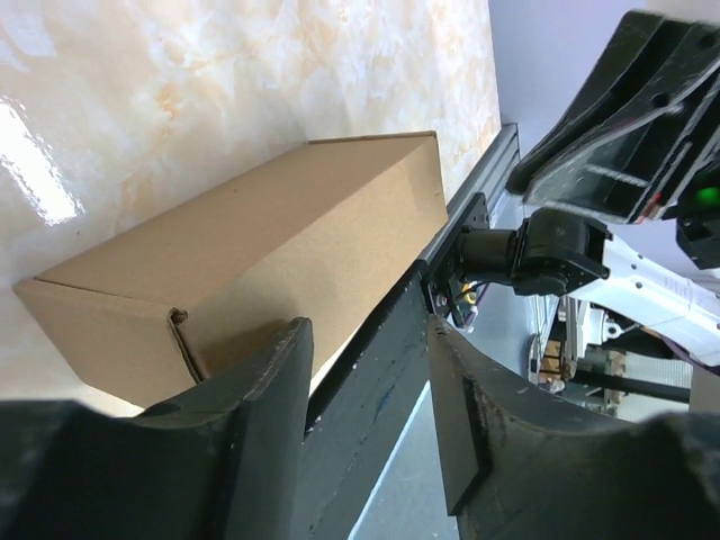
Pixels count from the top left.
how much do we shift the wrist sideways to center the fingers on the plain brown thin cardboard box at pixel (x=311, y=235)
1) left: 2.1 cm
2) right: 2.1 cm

1

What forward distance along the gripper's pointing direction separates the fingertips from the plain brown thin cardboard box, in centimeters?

3.1 cm

